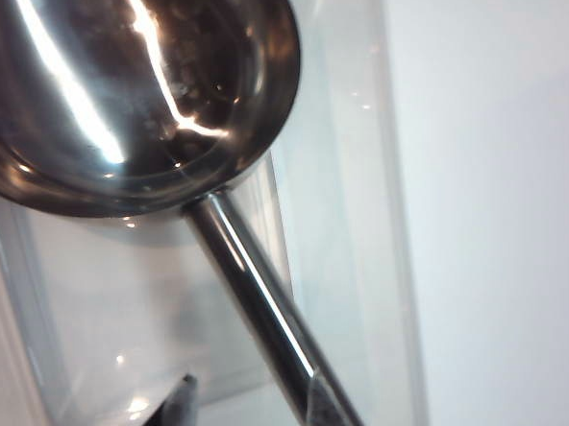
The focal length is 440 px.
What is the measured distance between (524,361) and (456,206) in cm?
10.7

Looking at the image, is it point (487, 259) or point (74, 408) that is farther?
point (487, 259)

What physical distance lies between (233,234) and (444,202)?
0.456ft

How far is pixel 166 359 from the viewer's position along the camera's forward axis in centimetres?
20.6

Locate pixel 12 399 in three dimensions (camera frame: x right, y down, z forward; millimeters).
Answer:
(-119, 81, 192)

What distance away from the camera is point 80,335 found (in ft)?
0.64

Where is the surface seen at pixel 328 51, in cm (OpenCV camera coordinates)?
(2.1, -7.8, 21.0)

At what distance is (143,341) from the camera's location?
203 mm

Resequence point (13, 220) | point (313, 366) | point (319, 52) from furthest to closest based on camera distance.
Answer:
point (319, 52)
point (13, 220)
point (313, 366)

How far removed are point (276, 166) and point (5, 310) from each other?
13.3cm

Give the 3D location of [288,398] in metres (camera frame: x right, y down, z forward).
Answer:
(0.001, 0.060, 0.141)

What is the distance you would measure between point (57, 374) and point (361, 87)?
0.635 ft

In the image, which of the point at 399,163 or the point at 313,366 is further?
the point at 399,163

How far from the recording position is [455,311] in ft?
0.80

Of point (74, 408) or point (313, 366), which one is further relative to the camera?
point (74, 408)

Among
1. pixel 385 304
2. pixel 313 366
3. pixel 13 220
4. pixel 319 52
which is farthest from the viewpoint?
pixel 385 304

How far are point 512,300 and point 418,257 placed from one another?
0.226ft

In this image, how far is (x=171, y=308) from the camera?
0.20 m

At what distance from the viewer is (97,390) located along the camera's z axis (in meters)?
0.20

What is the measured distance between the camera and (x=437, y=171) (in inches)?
9.12

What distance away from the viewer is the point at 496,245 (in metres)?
0.25

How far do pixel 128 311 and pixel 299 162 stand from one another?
4.14 inches

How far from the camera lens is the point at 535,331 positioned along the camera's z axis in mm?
259
